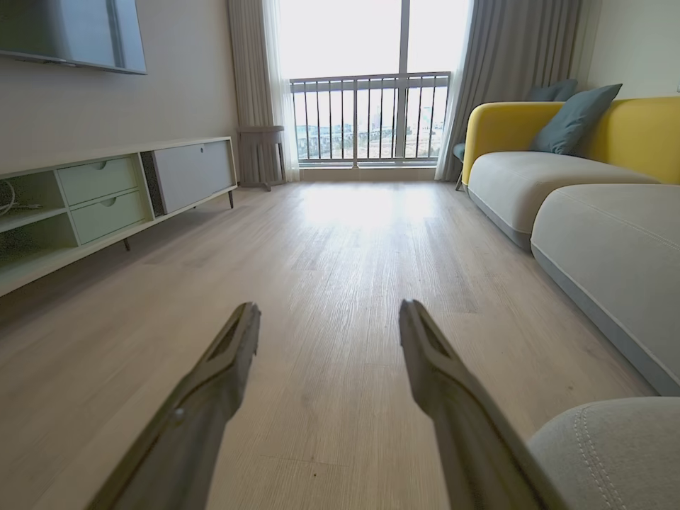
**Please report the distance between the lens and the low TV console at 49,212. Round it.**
1.21 m from the camera.

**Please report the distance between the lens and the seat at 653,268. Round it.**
0.78 m from the camera.

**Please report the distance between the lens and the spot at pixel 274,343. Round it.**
1.04 m from the camera.

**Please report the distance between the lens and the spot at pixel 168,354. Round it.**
1.00 m from the camera.

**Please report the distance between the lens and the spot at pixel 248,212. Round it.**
2.53 m from the camera.

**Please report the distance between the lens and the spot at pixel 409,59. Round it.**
3.44 m from the camera.

